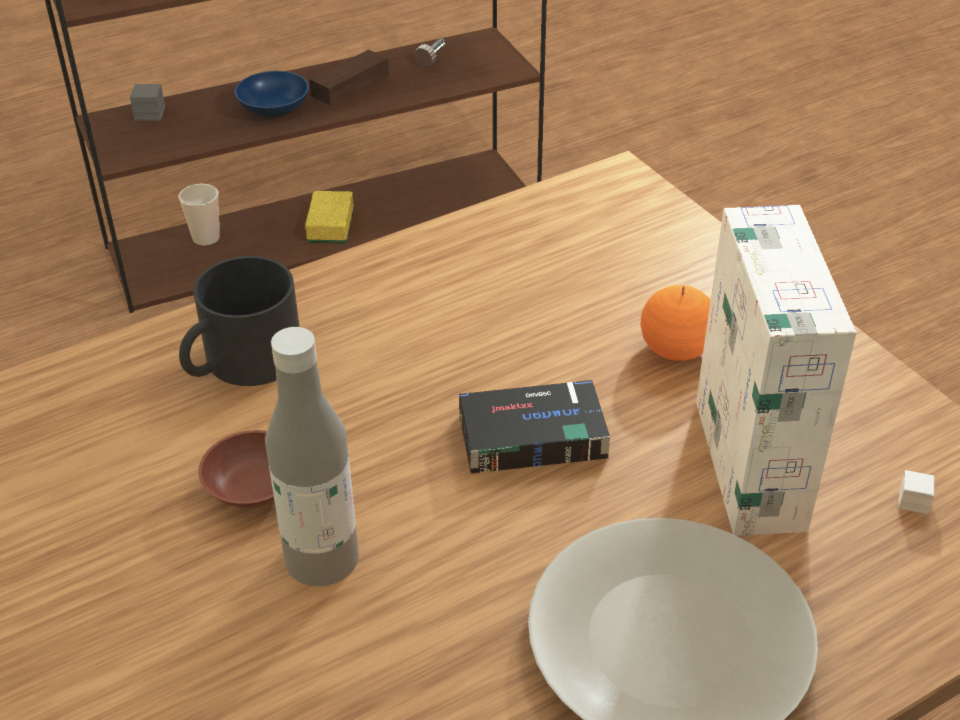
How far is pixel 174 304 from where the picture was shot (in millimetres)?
2263

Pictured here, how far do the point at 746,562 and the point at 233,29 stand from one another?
2.350 m

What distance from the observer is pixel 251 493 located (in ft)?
3.611

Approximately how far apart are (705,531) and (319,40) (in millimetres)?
2202

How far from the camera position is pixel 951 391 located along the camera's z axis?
2082 mm

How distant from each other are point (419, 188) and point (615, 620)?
5.311 ft

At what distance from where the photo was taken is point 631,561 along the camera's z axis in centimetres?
103.6

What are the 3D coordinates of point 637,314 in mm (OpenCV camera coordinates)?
(156, -45, 1283)

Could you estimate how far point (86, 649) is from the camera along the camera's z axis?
3.235 feet

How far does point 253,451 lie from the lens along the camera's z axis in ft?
3.703

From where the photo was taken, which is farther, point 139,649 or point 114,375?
point 114,375

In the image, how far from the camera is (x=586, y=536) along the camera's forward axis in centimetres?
104.2

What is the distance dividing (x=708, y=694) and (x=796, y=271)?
321 mm

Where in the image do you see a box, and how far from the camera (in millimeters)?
(533,426), 1125 millimeters

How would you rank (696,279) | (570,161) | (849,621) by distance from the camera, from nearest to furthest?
(849,621)
(696,279)
(570,161)

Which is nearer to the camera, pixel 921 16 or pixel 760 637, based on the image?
pixel 760 637

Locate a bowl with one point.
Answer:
[238, 470]

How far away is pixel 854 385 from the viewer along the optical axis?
1203 mm

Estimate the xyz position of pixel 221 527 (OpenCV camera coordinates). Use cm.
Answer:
(-21.5, 13.9, 107.7)
